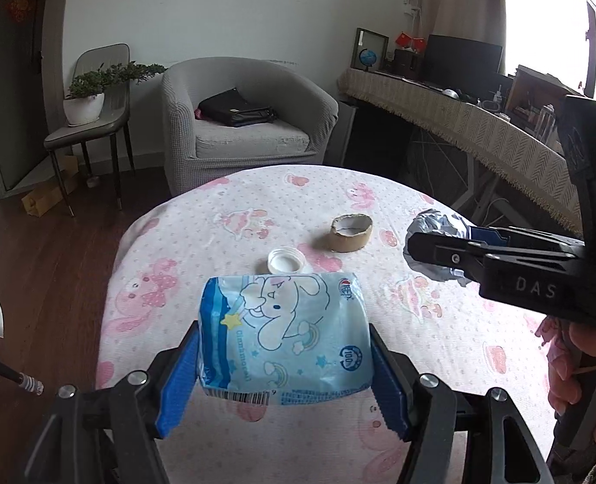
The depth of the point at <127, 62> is 94.0 centimetres.
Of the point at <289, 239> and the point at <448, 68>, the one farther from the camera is the point at <448, 68>.
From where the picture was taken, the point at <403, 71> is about 135.5 centimetres away.
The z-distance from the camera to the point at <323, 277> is 12.1 centimetres.
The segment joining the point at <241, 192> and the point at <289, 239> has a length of 9.9 centimetres.
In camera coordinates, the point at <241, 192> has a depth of 31.1 centimetres.
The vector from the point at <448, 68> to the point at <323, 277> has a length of 171.4 centimetres.
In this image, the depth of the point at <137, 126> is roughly 124.2 centimetres.
